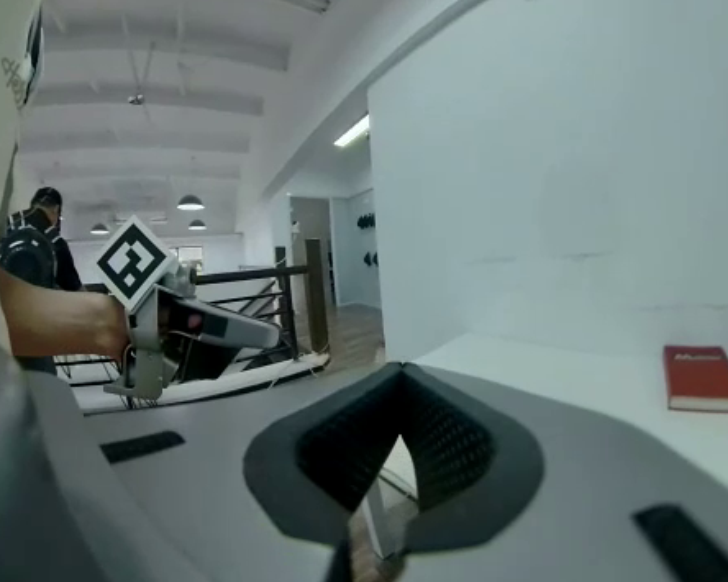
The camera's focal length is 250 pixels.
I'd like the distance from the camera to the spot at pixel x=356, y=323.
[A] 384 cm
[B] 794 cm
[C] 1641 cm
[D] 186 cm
A
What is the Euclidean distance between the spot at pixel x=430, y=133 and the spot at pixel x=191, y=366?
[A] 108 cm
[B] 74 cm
A
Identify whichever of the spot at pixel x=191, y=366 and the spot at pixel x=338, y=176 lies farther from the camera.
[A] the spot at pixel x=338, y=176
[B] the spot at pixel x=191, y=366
A
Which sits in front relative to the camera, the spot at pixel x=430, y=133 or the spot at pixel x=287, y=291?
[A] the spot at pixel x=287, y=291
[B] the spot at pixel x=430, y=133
B
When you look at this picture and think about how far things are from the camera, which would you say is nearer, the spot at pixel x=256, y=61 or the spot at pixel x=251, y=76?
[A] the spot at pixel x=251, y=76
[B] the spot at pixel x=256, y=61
B
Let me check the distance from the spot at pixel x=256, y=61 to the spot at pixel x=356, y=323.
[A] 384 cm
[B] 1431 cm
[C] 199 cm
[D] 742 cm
A
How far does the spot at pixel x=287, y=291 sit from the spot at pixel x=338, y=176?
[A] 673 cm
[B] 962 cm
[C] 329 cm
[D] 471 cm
C
